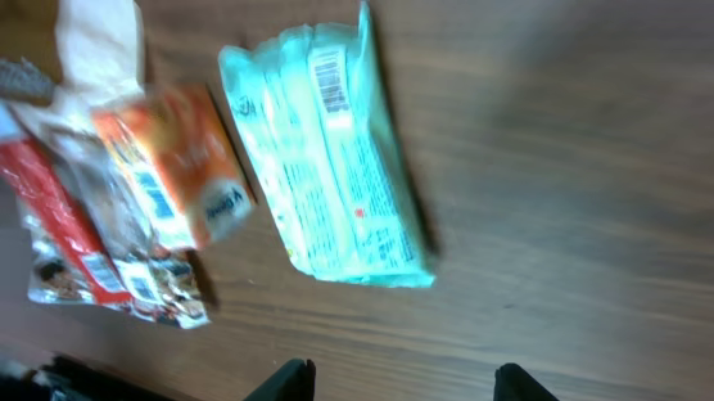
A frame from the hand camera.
Prompt: Would the test x > width / 2 evaluate to true for the orange packet at pixel [161, 133]?
Response: no

Prompt: Right or left: which direction should I push the orange packet at pixel [161, 133] to close its gap with the photo's centre line?
Response: right

